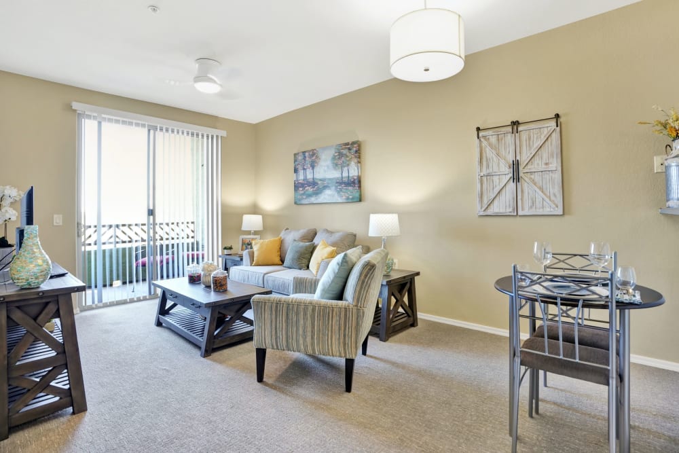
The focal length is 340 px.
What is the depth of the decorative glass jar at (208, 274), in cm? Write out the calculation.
Opposite edges: (213, 262), (204, 286)
Physical size ~ 25.3 cm
Size in pixels = sqrt((213 - 204)**2 + (286 - 262)**2) = 26 px
Distance = focal length * physical size / size in pixels = 340 * 25.3 / 26 = 330.8 cm
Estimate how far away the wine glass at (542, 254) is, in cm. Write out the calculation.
Opposite edges: (542, 241), (543, 270)
Physical size ~ 17.3 cm
Size in pixels = sqrt((543 - 542)**2 + (270 - 241)**2) = 29 px
Distance = focal length * physical size / size in pixels = 340 * 17.3 / 29 = 202.8 cm
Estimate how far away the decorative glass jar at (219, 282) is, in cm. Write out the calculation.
Opposite edges: (219, 269), (219, 292)
Physical size ~ 21.3 cm
Size in pixels = 292 - 269 = 23 px
Distance = focal length * physical size / size in pixels = 340 * 21.3 / 23 = 314.9 cm
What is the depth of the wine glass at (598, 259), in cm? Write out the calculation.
Opposite edges: (600, 241), (600, 273)
Physical size ~ 17.9 cm
Size in pixels = 273 - 241 = 32 px
Distance = focal length * physical size / size in pixels = 340 * 17.9 / 32 = 190.2 cm
